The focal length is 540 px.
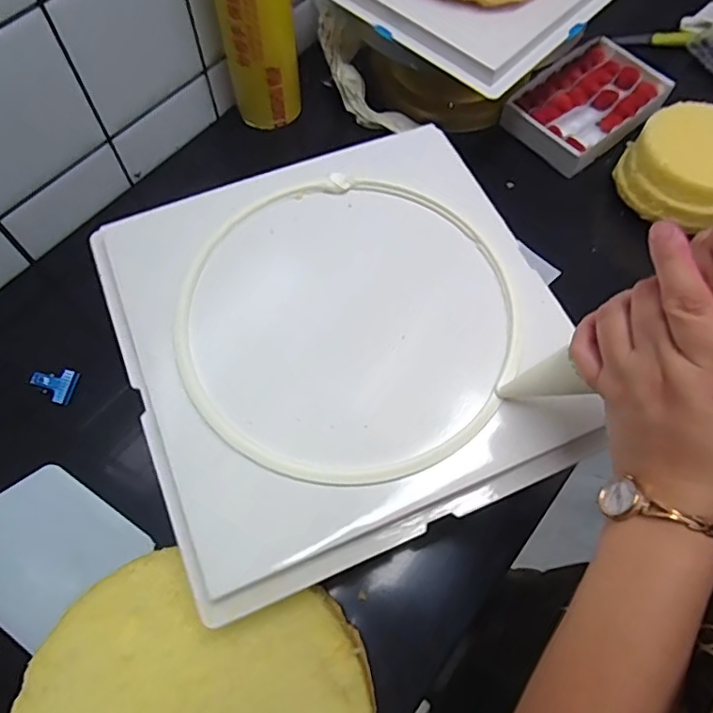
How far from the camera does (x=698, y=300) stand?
24.0 centimetres

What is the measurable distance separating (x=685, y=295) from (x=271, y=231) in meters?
0.309

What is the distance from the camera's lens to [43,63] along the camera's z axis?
545mm

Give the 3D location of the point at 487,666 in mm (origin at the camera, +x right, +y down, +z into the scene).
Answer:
(237, 564, 968)

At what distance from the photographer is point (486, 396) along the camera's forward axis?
0.382m

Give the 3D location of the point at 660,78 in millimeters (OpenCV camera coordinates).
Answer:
(395, -360, 710)

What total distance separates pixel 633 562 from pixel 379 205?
0.326m

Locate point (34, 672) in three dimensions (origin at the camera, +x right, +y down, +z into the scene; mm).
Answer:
(-226, 222, 371)

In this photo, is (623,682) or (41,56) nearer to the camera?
(623,682)

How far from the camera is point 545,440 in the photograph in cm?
37.6

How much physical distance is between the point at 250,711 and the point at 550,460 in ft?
0.879

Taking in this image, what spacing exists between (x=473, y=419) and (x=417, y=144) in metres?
0.263

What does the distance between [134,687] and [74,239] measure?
1.683 ft

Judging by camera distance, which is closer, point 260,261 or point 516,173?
point 260,261

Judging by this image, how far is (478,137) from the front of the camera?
0.693 meters

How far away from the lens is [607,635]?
0.807 feet

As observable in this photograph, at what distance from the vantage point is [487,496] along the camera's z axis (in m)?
0.376

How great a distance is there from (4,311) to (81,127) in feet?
0.747

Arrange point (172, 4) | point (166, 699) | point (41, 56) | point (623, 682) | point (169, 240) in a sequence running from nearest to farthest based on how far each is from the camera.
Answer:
point (623, 682) → point (166, 699) → point (169, 240) → point (41, 56) → point (172, 4)

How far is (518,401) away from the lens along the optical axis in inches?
15.05

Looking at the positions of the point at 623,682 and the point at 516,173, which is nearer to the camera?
the point at 623,682

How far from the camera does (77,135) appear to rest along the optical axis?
592mm

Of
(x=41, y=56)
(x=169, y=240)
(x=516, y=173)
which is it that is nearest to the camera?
(x=169, y=240)
